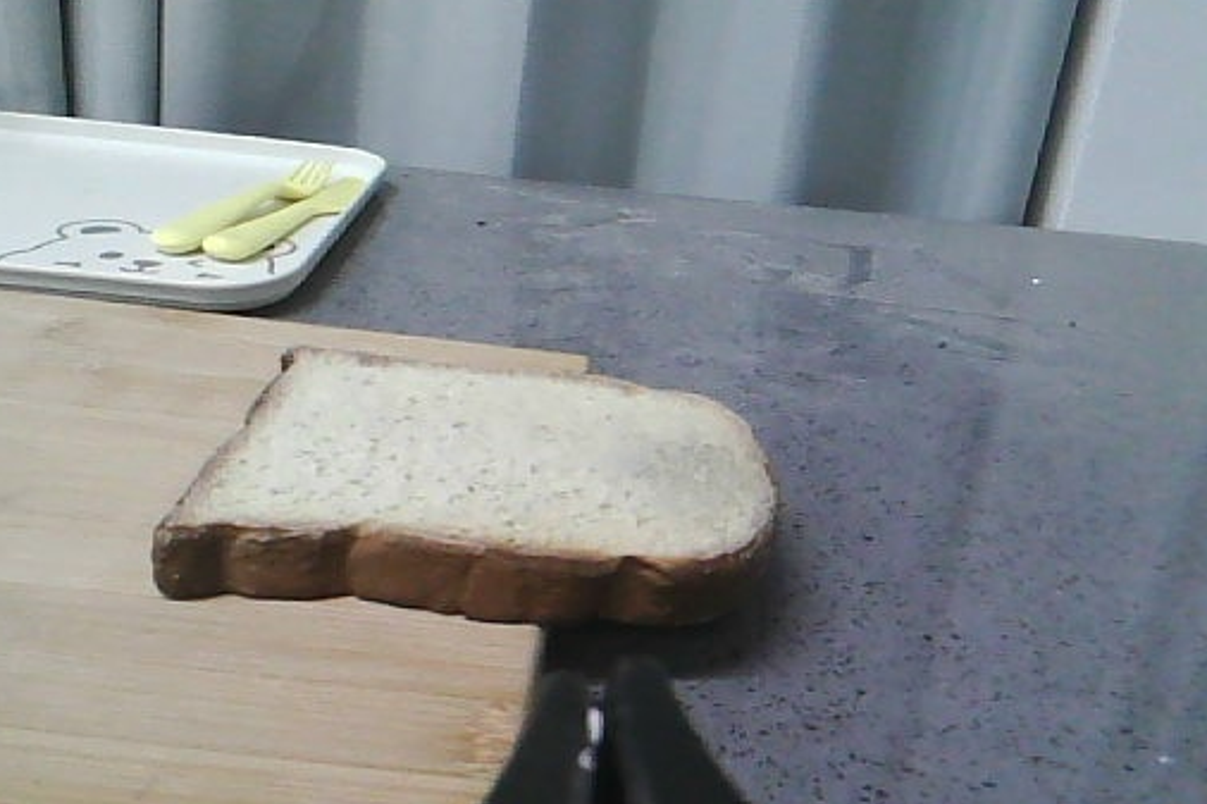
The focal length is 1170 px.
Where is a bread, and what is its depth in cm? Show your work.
Location: (483, 483)
Endpoints: (200, 470), (776, 514)
Span in pixels = √((776 − 200)² + (514 − 470)²) = 578 px
True span ≈ 13.6 cm
Depth = focal length × true span ÷ span in pixels = 1170 × 13.6 ÷ 578 = 27.5 cm
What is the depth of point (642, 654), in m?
0.279
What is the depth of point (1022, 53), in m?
0.692
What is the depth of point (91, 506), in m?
0.287
